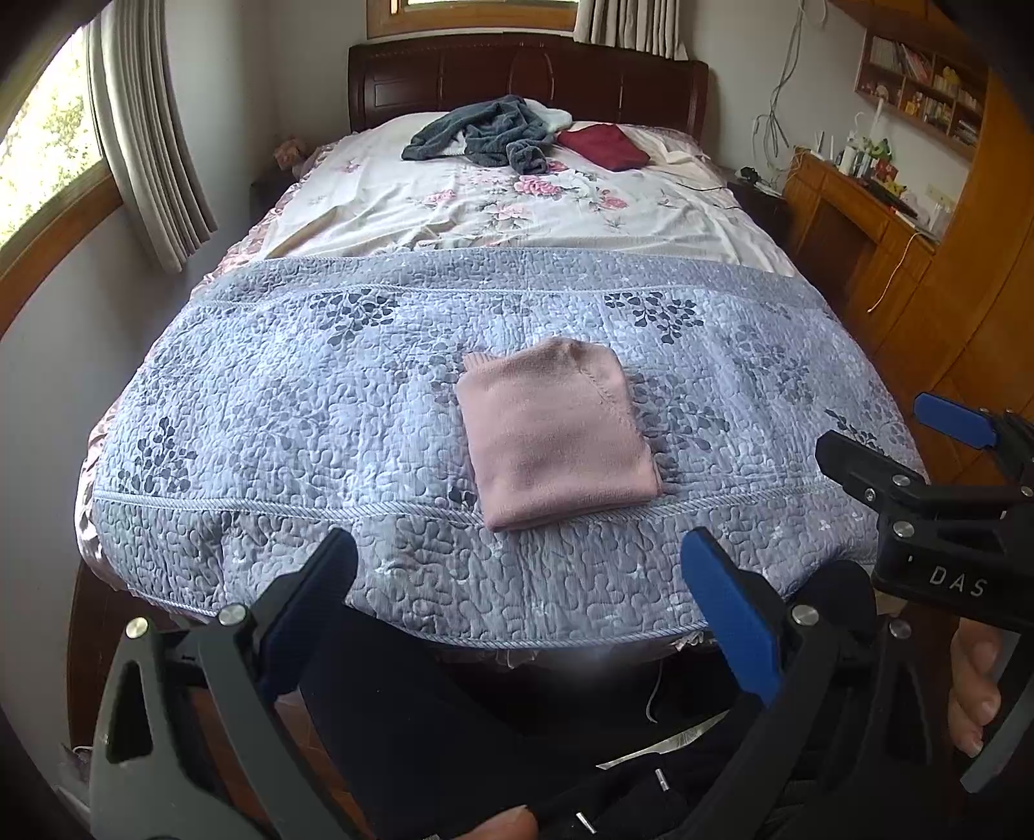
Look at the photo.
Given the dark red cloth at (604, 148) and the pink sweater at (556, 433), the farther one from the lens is the dark red cloth.
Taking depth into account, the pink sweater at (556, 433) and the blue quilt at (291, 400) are 16 inches apart.
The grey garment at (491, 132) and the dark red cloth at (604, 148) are 17 inches apart.
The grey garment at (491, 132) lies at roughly 46 inches from the camera.
